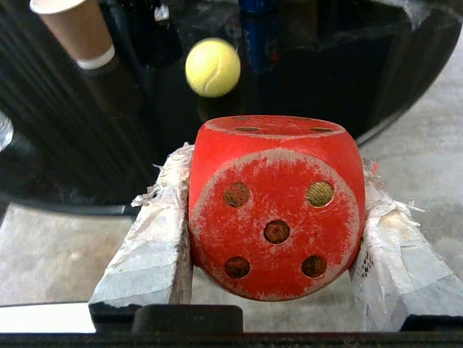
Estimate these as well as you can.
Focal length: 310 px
Q: To tow the brown paper cup toward the nearer side edge of the picture, do you pull it left?
A: yes
Q: Keeping the brown paper cup visible while masking the red die at (276, 207), from which side of the image should a card slide in: left or right?
A: right
Q: Considering only the brown paper cup and the red die at (276, 207), is the brown paper cup in the background or the foreground?
A: the background
